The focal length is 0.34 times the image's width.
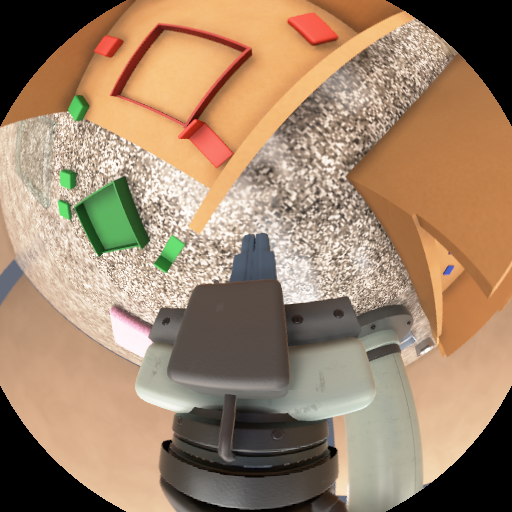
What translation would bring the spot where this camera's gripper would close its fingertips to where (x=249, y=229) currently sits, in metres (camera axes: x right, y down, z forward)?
(-0.013, -0.039, 0.149)

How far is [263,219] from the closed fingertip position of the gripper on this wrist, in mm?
147

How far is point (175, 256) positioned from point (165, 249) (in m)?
0.027

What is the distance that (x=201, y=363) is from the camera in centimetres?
3.5

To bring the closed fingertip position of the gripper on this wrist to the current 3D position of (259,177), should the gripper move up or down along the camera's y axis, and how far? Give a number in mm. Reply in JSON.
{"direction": "up", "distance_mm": 114}

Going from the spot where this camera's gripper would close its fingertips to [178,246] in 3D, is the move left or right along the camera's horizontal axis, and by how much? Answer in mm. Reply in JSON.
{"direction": "left", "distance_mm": 159}

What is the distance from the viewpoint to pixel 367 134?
18.9 cm

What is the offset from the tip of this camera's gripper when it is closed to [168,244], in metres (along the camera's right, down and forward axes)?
(-0.182, -0.015, 0.167)

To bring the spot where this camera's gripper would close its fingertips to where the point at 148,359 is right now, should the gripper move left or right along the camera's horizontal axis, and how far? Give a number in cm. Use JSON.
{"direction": "left", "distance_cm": 4.7}

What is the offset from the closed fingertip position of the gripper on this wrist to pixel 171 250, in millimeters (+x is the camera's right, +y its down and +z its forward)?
(-179, -3, 176)

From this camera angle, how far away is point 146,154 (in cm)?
22.1

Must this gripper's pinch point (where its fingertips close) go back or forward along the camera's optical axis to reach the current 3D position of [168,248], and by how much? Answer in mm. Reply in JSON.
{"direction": "forward", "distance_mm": 173}

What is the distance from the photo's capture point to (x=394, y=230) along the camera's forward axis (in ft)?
0.691

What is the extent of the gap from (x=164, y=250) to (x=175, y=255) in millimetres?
27

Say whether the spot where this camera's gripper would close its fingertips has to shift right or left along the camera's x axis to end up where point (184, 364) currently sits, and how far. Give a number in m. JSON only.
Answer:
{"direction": "left", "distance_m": 0.019}

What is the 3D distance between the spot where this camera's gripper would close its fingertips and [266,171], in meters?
0.150

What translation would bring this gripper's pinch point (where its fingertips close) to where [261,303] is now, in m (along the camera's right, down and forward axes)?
(0.000, 0.022, -0.110)

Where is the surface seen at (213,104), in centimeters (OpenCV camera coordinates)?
(-6.0, -21.3, 17.2)

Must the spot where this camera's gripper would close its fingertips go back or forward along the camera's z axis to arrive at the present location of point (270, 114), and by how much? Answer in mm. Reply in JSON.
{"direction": "back", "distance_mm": 59}

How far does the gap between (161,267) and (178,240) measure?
70 mm
